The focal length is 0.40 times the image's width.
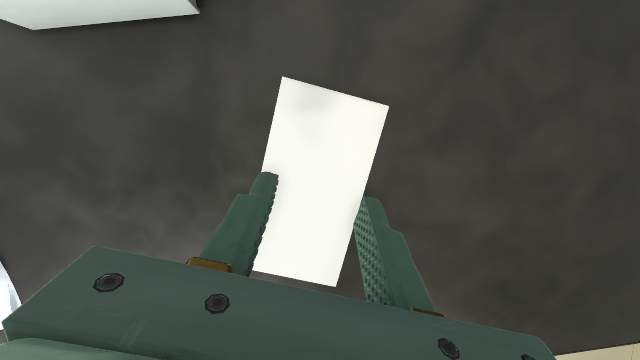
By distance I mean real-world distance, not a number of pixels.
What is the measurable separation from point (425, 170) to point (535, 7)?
122mm

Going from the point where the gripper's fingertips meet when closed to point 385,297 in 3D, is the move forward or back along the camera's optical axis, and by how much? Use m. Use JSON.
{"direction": "back", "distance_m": 0.059}

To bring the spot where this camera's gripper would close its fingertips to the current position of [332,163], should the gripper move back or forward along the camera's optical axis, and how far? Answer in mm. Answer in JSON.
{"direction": "forward", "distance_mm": 32}

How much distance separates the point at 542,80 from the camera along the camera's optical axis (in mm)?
182

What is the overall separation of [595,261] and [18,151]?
1.364 feet

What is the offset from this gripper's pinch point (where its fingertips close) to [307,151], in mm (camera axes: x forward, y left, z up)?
(30, 7, 30)

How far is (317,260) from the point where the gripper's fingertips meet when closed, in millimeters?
66

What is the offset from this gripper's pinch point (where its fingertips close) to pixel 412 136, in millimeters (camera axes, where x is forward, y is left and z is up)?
(32, -64, 41)

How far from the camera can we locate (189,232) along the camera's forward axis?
19.0cm

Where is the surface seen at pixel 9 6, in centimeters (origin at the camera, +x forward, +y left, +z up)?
(12.9, 14.7, 8.2)

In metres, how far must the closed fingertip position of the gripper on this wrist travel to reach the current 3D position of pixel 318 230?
0.048

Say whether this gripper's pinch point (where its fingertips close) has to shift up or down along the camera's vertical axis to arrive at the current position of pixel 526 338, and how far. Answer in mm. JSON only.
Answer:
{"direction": "down", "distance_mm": 28}

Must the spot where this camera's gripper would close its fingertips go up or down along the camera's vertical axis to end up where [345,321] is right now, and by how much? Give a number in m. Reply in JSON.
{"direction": "down", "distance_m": 0.019}

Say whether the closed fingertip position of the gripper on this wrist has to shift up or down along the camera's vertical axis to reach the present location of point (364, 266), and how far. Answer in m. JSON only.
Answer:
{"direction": "down", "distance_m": 0.027}

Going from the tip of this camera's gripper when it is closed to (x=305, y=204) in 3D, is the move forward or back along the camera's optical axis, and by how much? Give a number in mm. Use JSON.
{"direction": "forward", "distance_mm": 37}

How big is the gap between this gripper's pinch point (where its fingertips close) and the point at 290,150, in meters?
0.046

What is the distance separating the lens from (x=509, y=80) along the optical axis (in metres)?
0.181

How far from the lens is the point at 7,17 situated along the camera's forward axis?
0.139m

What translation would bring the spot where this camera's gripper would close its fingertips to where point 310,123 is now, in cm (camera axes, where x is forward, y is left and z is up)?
(2.6, 0.5, 4.8)

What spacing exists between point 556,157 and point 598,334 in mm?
161
